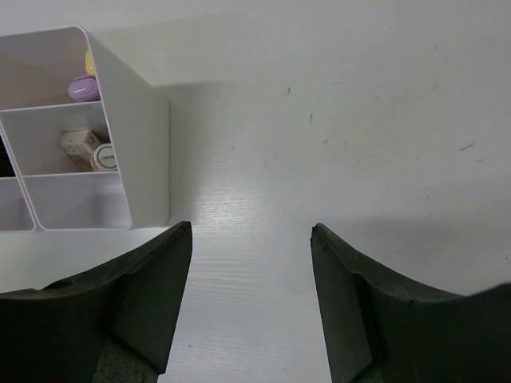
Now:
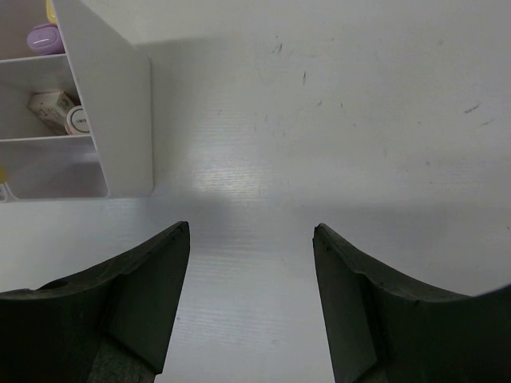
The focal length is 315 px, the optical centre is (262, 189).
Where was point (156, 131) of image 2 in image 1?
[173, 165]
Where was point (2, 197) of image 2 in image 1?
[31, 227]
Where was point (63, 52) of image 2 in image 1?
[99, 99]
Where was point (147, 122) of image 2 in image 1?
[165, 157]
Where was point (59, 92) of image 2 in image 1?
[87, 130]
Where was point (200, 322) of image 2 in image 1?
[210, 350]
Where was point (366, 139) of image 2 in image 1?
[369, 174]
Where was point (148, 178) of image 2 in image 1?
[164, 209]
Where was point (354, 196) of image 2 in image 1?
[358, 227]
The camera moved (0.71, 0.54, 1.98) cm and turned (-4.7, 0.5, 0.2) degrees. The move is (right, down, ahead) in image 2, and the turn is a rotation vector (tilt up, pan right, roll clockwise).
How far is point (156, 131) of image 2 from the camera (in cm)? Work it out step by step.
Same point in image 1: (173, 165)
Lens distortion: small
With the camera's turn undone = (173, 165) rotated by (4.7, -0.5, -0.2) degrees = (169, 139)
Shift in x = 169 − 156 = 13 px
Pixels from centre = 169 − 262 = -93 px
Depth = (focal length × move right − pixels from centre × move ahead) / shift = (315 × 0.71 − (-93) × 1.98) / 13 = (223.65 − (-184.14)) / 13 = 407.79 / 13 = 31.4 cm
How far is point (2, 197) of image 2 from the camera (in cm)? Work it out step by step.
Same point in image 1: (31, 227)
Lens distortion: small
With the camera's turn undone = (31, 227) rotated by (4.7, -0.5, -0.2) degrees = (28, 202)
Shift in x = 28 − 2 = 26 px
Pixels from centre = 28 − 262 = -234 px
Depth = (focal length × move right − pixels from centre × move ahead) / shift = (315 × 0.71 − (-234) × 1.98) / 26 = (223.65 − (-463.32)) / 26 = 686.97 / 26 = 26.4 cm
